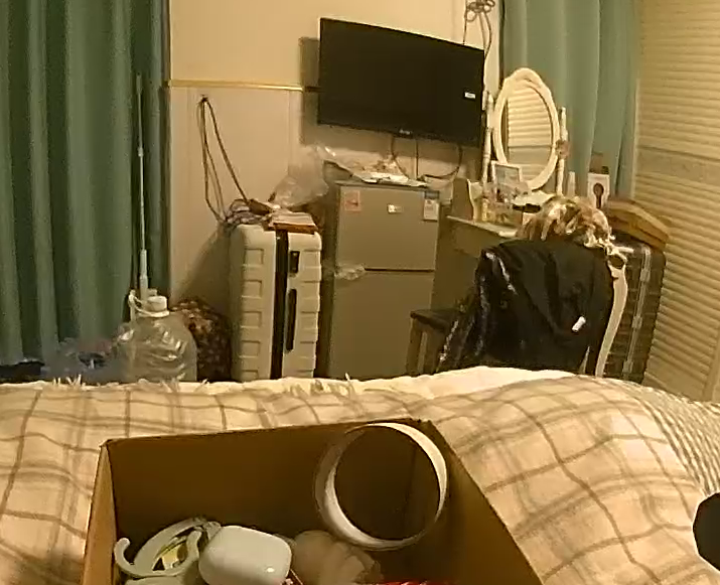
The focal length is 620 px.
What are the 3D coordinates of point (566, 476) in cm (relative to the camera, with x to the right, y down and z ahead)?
(17.5, 13.8, 47.3)

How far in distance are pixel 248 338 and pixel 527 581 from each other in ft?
6.13

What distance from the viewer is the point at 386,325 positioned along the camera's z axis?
227.8 cm

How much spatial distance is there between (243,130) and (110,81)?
1.800 feet

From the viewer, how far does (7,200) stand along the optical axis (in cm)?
209.2

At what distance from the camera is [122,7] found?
211.3 centimetres

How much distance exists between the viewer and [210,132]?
2.31 meters

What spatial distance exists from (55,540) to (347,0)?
96.27 inches

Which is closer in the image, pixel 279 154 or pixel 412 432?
pixel 412 432

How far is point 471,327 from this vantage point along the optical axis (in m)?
1.62

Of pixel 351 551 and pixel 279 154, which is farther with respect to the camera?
pixel 279 154

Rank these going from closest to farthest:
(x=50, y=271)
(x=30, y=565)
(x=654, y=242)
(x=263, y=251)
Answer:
(x=30, y=565)
(x=263, y=251)
(x=50, y=271)
(x=654, y=242)

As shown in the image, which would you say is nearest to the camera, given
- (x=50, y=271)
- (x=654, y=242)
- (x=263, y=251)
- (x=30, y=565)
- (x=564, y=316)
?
(x=30, y=565)

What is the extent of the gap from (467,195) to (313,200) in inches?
27.21

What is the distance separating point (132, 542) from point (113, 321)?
7.040 ft

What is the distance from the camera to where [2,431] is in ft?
1.50

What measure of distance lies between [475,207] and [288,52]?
946 millimetres

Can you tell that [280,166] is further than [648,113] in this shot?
No

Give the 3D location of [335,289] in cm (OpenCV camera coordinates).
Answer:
(-8.4, -1.0, 217.6)

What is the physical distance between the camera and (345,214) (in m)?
2.14

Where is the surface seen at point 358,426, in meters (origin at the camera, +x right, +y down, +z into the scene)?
(0.000, 0.085, 0.392)

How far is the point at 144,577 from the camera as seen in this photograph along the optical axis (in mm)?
306

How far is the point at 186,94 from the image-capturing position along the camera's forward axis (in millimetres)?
2252
